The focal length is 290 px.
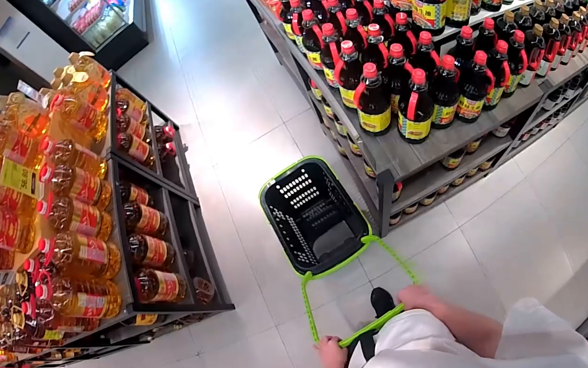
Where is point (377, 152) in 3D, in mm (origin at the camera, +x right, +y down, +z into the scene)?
(248, -94, 831)

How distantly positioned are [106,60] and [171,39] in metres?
0.951

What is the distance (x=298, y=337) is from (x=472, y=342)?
128.1 cm

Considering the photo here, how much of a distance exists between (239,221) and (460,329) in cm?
158.7

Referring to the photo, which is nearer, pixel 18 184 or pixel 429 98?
pixel 429 98

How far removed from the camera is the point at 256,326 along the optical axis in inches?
61.50

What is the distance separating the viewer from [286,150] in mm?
1984

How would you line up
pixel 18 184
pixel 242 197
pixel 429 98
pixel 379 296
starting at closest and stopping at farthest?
pixel 429 98, pixel 18 184, pixel 379 296, pixel 242 197

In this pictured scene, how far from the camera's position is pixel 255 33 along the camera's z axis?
104.53 inches

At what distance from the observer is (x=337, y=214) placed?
5.346ft

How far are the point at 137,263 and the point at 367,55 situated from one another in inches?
50.35

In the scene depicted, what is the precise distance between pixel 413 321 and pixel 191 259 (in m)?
1.395

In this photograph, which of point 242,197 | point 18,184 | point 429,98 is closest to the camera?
point 429,98

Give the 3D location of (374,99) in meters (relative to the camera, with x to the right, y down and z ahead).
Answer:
(0.212, -0.222, 0.711)

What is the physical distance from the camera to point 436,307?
53.9 cm

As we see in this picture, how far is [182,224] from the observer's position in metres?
1.814

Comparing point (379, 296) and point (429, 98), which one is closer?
point (429, 98)

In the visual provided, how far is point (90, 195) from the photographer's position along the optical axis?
1.018 metres

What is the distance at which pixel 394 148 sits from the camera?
832 millimetres

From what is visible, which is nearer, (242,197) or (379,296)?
(379,296)

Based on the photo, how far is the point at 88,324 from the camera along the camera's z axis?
3.009 ft

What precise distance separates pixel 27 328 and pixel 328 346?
1.276 m

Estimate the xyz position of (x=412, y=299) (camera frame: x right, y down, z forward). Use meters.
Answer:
(0.297, 0.281, 0.629)
